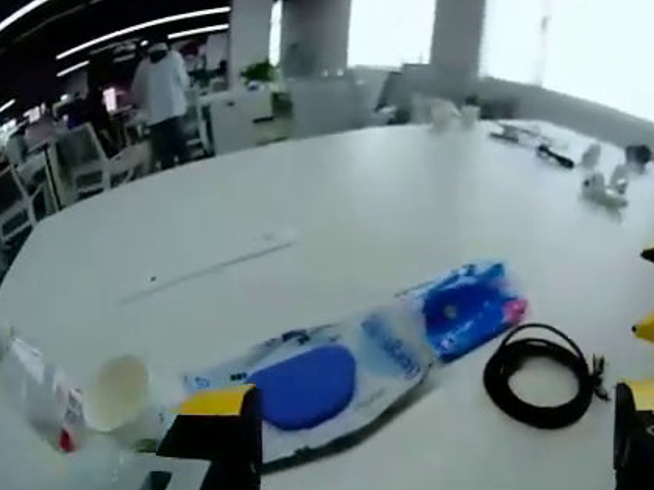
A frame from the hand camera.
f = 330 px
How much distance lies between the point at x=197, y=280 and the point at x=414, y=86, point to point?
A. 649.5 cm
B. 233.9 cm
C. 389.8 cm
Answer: B. 233.9 cm
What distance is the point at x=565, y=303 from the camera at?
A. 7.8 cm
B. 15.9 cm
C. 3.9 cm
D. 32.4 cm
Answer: D. 32.4 cm
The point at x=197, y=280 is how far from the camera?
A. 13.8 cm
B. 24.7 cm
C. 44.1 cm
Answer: C. 44.1 cm
